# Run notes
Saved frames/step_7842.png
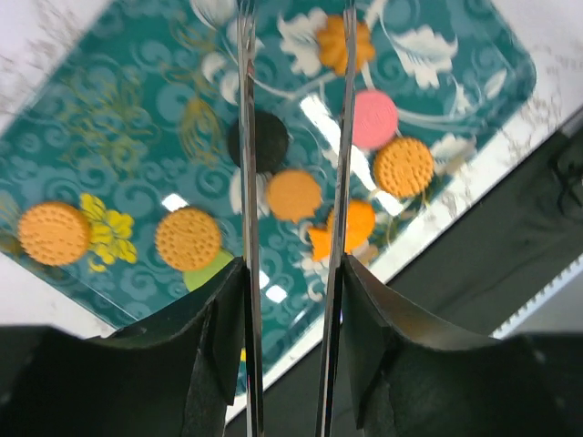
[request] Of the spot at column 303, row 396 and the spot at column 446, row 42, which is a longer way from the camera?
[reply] spot at column 303, row 396
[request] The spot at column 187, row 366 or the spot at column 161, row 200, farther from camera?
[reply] spot at column 161, row 200
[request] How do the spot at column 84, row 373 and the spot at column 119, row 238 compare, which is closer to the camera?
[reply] spot at column 84, row 373
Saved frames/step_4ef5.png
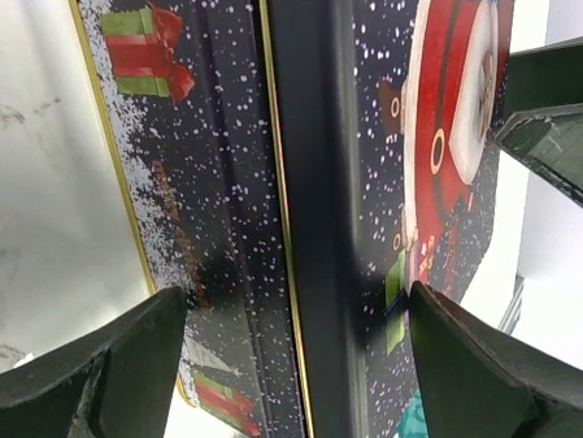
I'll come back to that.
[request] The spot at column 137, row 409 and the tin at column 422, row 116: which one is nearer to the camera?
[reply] spot at column 137, row 409
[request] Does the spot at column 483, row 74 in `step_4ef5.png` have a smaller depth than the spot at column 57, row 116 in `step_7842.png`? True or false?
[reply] true
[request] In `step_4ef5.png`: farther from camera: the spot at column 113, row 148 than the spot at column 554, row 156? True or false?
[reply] false
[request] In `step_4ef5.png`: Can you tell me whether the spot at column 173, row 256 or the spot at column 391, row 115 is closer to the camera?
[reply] spot at column 391, row 115
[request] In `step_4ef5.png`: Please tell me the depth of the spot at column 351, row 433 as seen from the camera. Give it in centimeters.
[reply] 13.8
